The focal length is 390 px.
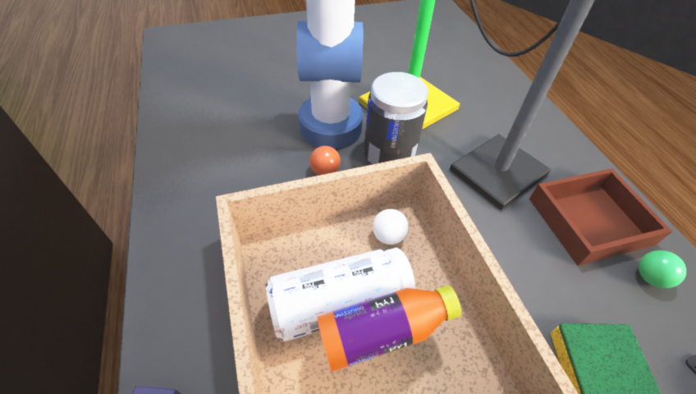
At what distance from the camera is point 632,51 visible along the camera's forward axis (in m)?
2.135

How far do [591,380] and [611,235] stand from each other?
213 millimetres

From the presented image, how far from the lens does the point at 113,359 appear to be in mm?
1048

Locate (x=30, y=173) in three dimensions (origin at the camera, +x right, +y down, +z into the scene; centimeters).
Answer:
(-73.7, -5.4, 90.2)

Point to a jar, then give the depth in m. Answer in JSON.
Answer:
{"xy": [332, 289], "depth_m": 0.373}

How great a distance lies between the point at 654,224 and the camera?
0.486 m

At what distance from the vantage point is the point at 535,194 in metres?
0.524

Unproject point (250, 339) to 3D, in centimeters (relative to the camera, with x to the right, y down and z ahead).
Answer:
(-9.1, 13.3, 36.3)

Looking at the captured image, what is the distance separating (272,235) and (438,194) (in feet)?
0.689

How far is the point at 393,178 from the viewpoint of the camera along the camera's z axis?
481 millimetres

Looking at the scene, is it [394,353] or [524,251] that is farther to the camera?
[524,251]

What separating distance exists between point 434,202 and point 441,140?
6.63 inches

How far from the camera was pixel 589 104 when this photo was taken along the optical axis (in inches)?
71.84

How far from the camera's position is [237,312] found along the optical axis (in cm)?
34.7

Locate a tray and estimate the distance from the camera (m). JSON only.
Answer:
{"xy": [597, 216], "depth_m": 0.519}

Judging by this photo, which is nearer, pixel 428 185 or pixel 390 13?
pixel 428 185

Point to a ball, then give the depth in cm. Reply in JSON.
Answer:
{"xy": [662, 269], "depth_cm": 43.3}

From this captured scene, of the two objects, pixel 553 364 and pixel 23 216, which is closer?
pixel 553 364

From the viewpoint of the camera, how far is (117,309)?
1.136 meters

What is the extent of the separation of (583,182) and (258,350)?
0.470 m
